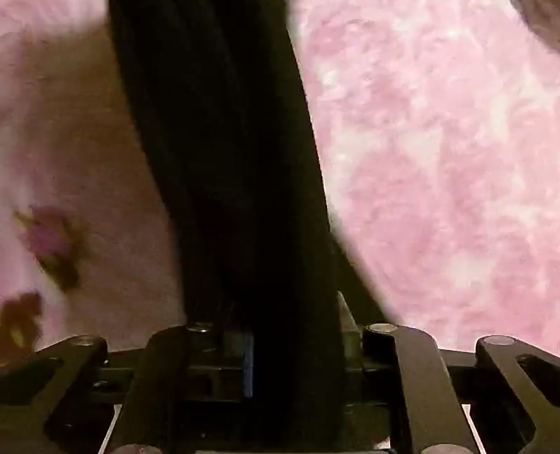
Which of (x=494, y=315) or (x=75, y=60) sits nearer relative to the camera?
(x=75, y=60)

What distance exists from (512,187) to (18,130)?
461mm

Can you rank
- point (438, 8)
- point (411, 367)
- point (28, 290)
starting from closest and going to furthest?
point (411, 367)
point (28, 290)
point (438, 8)

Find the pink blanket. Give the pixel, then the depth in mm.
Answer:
[470, 149], 494 mm

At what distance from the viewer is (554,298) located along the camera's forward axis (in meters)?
0.507

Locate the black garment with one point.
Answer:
[215, 57]

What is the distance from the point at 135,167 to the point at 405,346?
24.2 centimetres

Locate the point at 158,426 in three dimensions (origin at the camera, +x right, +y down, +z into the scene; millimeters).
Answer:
(-16, 27, 68)

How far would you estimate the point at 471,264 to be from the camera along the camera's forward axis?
0.448 meters

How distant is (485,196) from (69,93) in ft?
1.253

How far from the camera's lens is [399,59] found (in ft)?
1.568

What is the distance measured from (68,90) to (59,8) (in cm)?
6.3

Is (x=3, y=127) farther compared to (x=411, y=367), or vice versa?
(x=3, y=127)

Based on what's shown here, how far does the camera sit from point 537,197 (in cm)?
53.9

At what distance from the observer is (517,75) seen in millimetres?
589

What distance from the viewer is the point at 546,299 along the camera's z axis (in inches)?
19.62

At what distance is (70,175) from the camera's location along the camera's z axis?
28.0 cm

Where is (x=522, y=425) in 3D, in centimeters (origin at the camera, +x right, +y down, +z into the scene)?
(3.5, 2.9, 6.8)

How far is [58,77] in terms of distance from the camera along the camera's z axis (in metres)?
0.290
